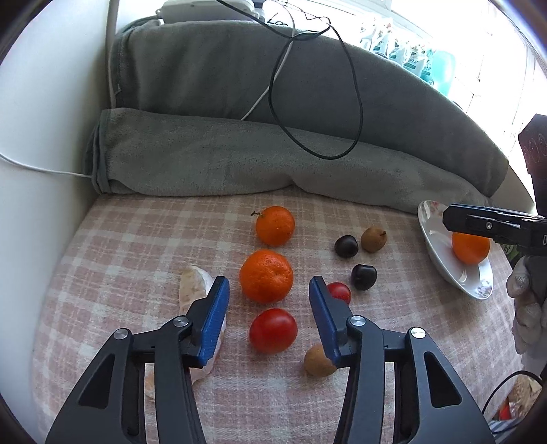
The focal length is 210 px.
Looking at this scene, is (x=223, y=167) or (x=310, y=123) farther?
(x=310, y=123)

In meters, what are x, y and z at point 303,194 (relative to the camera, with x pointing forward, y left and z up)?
(0.258, -0.043, 0.041)

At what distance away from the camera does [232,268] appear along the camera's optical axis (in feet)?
0.571

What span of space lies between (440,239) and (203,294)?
32.1 centimetres

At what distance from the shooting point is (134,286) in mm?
143

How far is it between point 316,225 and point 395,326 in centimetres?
13.4

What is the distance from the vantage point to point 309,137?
0.229m

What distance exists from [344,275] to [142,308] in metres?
0.179

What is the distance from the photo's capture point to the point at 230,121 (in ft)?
0.731

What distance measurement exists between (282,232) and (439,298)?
0.683 ft

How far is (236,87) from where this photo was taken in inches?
8.07

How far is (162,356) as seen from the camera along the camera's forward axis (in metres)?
0.056

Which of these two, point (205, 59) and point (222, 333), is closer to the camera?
point (222, 333)

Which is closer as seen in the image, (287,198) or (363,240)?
(363,240)

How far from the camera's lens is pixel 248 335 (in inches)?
5.43

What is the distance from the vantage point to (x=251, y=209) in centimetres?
22.6

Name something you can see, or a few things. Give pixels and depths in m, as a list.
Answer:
- tomato [272,330]: 0.121 m
- checked cloth [137,260]: 0.160 m
- brown fruit [373,239]: 0.199 m
- tangerine [266,275]: 0.143 m

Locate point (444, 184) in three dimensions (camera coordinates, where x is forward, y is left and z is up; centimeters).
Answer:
(27.0, -30.8, 7.6)
